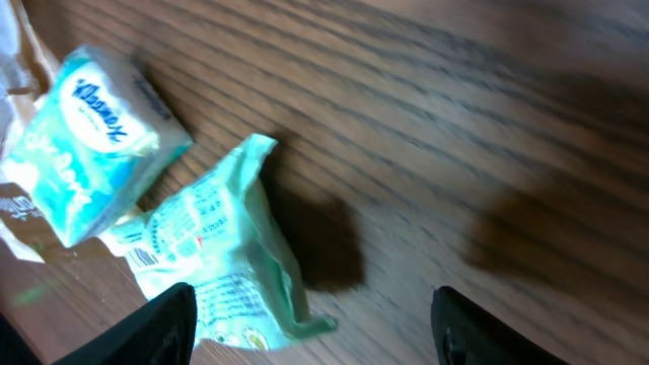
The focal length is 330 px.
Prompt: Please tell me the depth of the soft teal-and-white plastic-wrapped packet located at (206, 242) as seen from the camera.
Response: Around 12.1 cm

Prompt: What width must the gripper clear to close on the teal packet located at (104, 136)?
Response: Around 7.3 cm

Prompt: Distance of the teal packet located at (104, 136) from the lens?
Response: Around 12.7 cm

